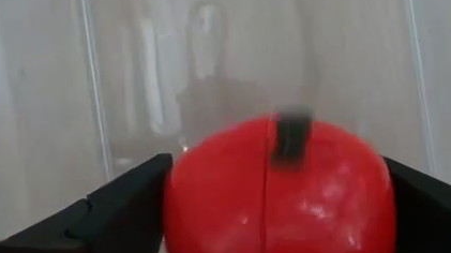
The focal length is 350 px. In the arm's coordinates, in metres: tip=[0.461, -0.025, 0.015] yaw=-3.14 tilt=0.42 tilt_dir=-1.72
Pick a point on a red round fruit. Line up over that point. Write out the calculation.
Red round fruit: pixel (280, 205)
Going straight down, the gripper lands at: (271, 172)
Gap right in the image: about -0.004 m
Gap up in the image: about -0.003 m
Image right, in the arm's axes = (cos(yaw), sin(yaw)) = (cos(-3.14), sin(-3.14)) = (-1.000, -0.002)
Image up, in the arm's axes = (-sin(yaw), cos(yaw)) = (0.002, -1.000)
Move = gap right * image right + gap up * image up = -0.004 * (-1.000, -0.002) + (-0.003) * (0.002, -1.000) = (0.004, 0.003) m
New position = tip + move = (0.461, -0.025) + (0.004, 0.003) = (0.465, -0.022) m
Distance to move = sqrt(0.004^2 + 0.003^2) = 0.005 m
Lined up already (within 0.02 m)? 0.005 < 0.02, so yes
